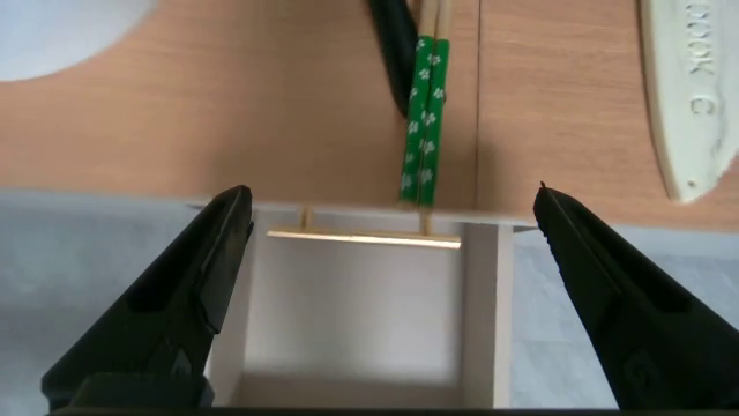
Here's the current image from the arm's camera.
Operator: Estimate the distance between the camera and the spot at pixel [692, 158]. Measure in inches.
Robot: Roughly 6.4 inches from the viewpoint.
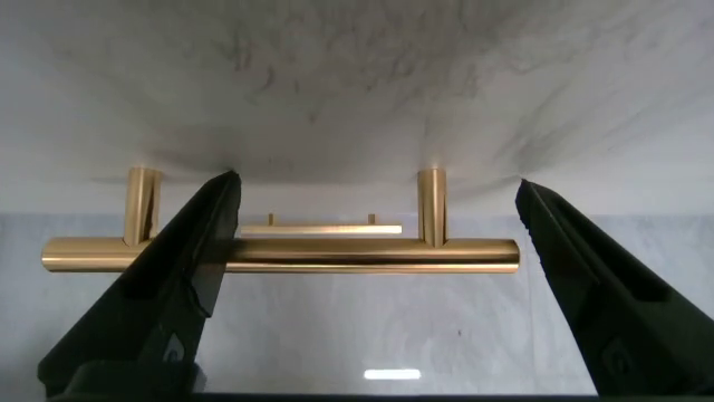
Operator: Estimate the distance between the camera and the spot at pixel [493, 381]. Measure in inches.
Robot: Roughly 20.0 inches from the viewpoint.
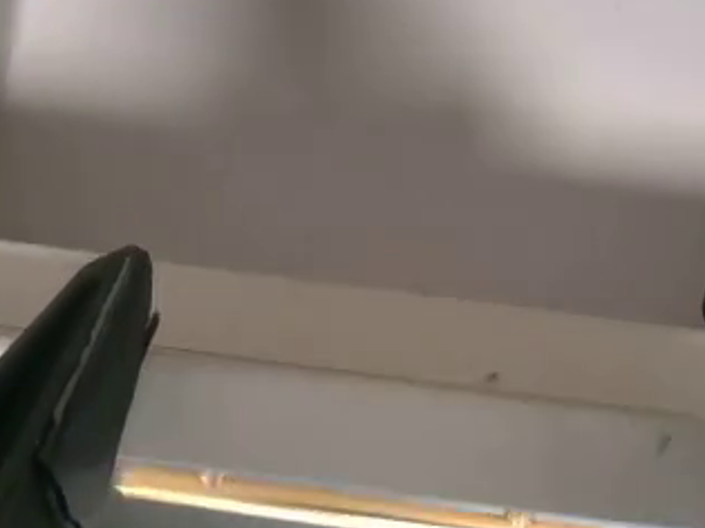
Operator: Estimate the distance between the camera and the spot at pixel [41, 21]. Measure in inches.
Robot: Roughly 11.9 inches from the viewpoint.
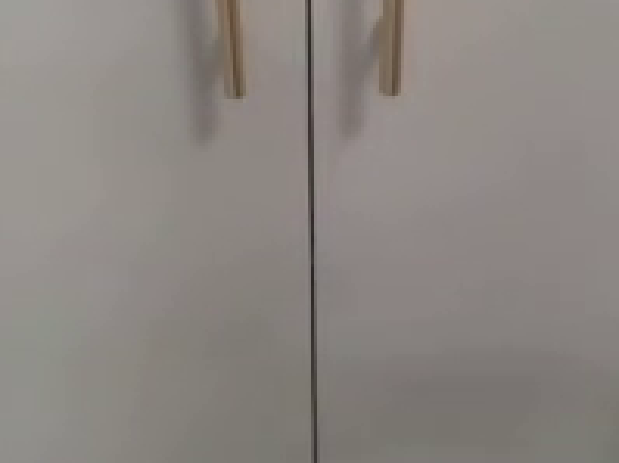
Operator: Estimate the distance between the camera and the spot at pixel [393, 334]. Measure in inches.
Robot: Roughly 26.1 inches from the viewpoint.
